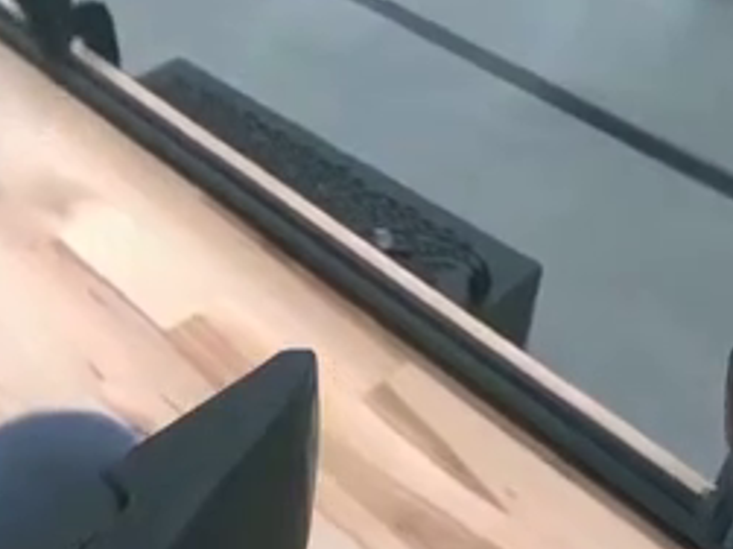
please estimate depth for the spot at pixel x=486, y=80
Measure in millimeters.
Approximately 2246 mm

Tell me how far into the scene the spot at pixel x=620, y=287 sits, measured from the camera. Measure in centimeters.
Approximately 176.9 cm

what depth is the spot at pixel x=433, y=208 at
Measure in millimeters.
Approximately 1051 mm

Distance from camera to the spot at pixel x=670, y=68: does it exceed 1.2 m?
Yes

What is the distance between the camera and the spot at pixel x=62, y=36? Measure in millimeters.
Approximately 329 mm

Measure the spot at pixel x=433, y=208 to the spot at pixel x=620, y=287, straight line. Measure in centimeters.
Approximately 83.1 cm

